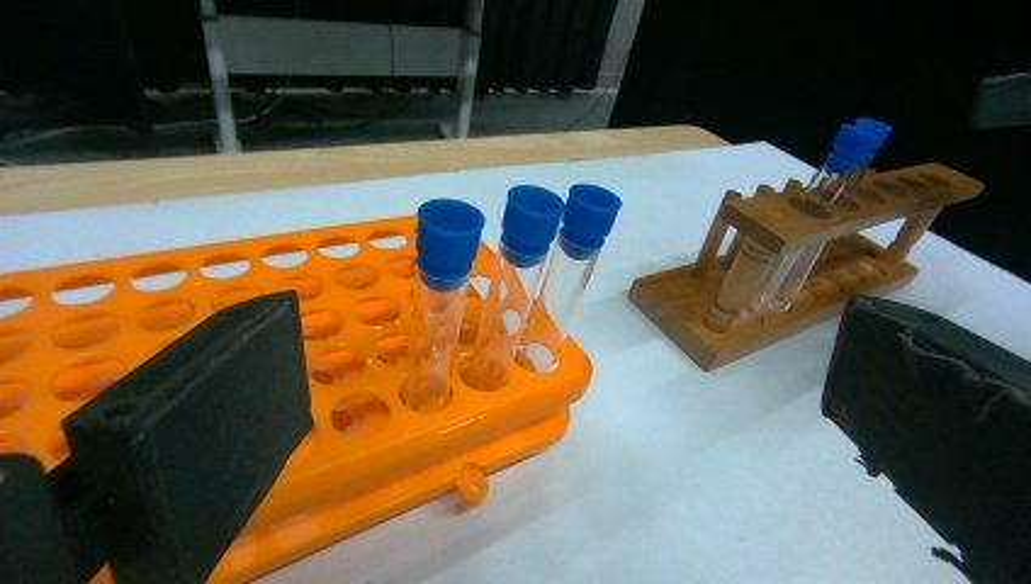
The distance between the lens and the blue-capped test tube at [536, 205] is 0.146 m.
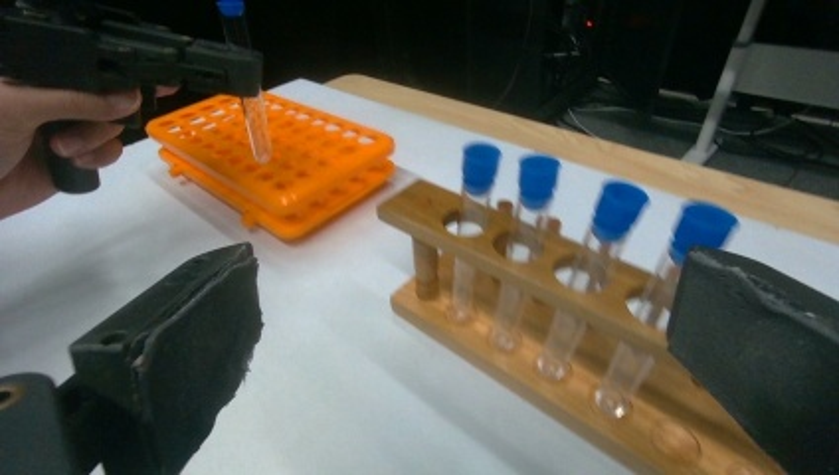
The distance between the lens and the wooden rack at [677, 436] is 0.192 m.
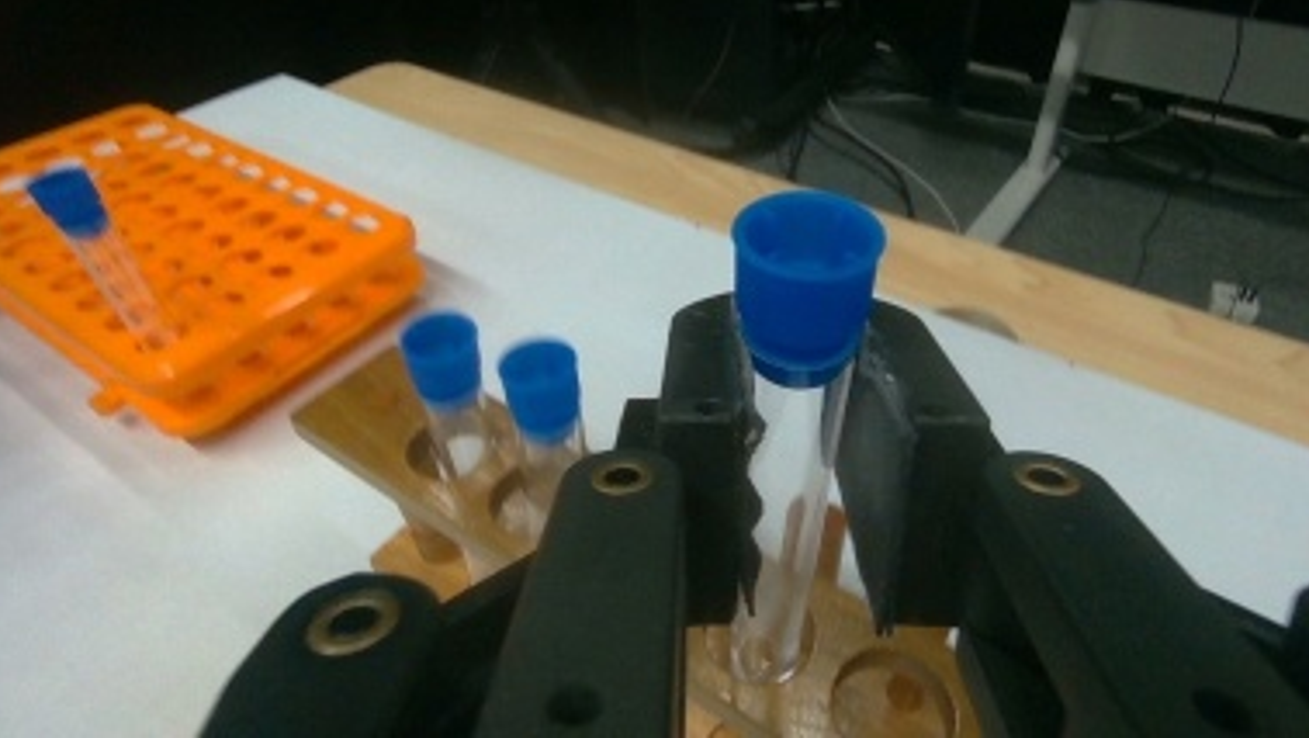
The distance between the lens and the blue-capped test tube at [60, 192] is 0.231 m.
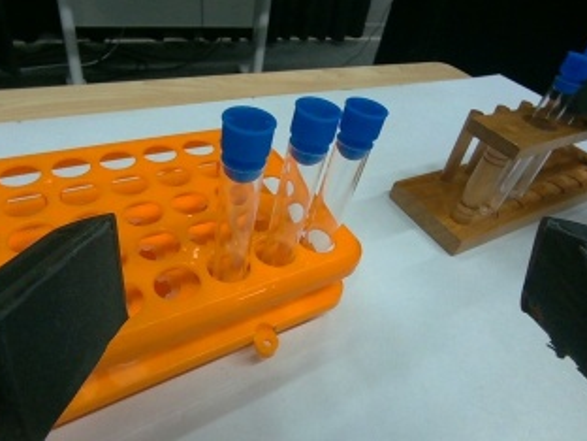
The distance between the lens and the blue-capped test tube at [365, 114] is 0.147 m.
